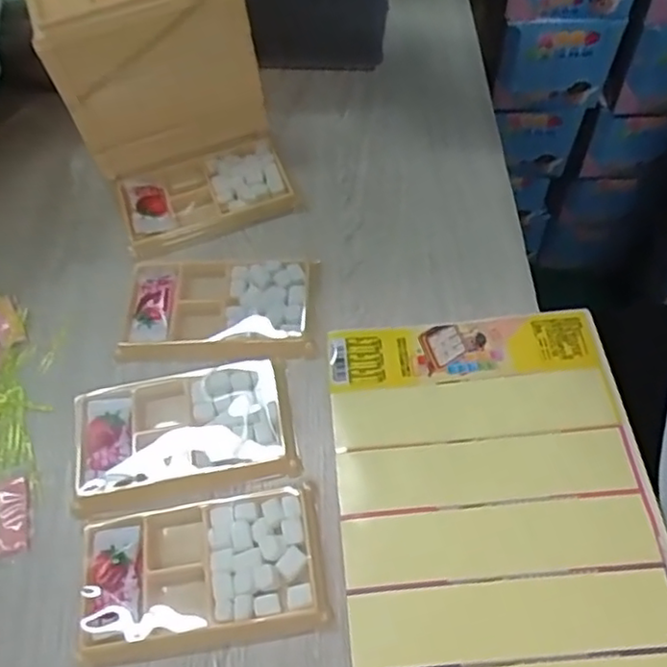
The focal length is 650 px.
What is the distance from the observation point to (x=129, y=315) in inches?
17.83

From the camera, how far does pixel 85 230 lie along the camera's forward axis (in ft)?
1.634

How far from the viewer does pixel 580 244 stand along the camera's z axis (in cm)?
115.4

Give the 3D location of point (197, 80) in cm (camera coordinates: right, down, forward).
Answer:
(-10.4, -19.4, 49.7)

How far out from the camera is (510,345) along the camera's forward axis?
41.9cm

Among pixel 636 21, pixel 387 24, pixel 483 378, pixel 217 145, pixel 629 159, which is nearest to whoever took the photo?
pixel 483 378

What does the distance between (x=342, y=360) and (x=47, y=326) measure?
0.697 feet

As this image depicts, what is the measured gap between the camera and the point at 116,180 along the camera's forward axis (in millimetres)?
532

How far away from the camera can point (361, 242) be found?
479 millimetres

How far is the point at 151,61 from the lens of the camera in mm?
470

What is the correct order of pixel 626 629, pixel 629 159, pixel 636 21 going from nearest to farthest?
pixel 626 629 < pixel 636 21 < pixel 629 159

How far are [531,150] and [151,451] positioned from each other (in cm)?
80.0

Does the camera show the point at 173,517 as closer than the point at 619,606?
No

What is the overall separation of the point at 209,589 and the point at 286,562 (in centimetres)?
4.6

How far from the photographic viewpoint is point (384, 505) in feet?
1.211

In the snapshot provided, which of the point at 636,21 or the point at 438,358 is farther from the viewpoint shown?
the point at 636,21

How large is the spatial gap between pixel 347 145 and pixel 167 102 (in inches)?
5.72

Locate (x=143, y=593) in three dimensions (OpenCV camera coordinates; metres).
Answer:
(-0.104, 0.142, 0.354)

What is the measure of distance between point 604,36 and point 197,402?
720 mm

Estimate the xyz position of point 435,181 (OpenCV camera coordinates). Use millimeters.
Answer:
(80, -119, 506)

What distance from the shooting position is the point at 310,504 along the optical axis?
14.64 inches

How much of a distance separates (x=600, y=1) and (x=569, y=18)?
38mm
